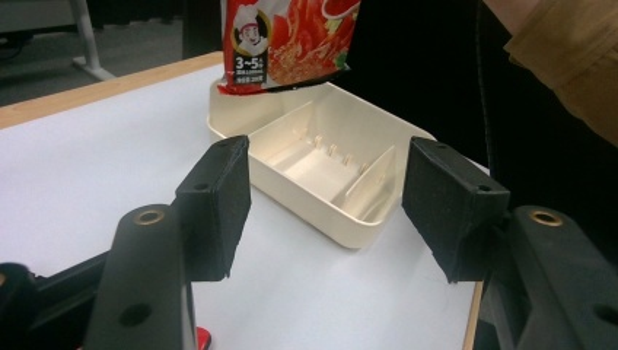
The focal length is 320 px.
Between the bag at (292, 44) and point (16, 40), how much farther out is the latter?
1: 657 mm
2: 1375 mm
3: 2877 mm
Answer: 2
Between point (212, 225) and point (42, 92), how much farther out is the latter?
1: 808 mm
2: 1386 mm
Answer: 2
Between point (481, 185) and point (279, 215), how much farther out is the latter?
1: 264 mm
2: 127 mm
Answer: 1
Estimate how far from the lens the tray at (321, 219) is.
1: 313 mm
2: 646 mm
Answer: 1
